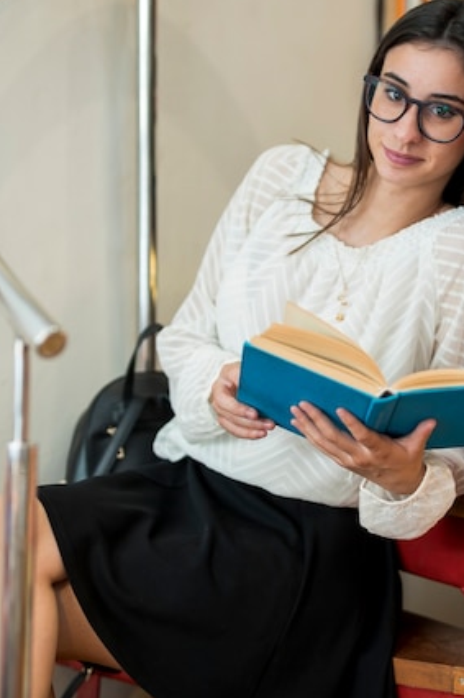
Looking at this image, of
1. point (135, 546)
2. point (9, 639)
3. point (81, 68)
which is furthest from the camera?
point (81, 68)

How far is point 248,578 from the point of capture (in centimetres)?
167

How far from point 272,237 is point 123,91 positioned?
0.55 metres

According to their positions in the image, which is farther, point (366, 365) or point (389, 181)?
point (389, 181)

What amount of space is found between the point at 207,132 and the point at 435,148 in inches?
32.3

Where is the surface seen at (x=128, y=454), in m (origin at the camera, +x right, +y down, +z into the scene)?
(-0.17, 0.17, 2.04)

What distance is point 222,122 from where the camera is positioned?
98.3 inches

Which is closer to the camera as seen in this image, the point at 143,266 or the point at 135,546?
the point at 135,546

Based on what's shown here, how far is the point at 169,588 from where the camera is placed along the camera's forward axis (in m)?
1.64

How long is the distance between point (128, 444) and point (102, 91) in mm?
646

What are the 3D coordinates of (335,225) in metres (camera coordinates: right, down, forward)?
(0.16, -0.19, 1.87)

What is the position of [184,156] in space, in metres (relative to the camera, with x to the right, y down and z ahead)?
(-0.09, -0.38, 2.42)

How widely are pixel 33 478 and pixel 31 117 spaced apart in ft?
3.65

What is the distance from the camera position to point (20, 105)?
6.80ft

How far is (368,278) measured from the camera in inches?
69.8

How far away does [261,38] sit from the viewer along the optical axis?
257cm

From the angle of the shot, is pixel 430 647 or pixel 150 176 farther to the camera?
pixel 150 176

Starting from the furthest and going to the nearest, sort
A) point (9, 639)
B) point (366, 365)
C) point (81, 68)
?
point (81, 68) → point (366, 365) → point (9, 639)

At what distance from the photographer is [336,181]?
1.92 meters

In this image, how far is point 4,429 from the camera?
2.09m

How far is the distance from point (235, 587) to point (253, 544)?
0.07 m

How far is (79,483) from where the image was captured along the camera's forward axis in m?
1.75

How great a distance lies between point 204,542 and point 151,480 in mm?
199
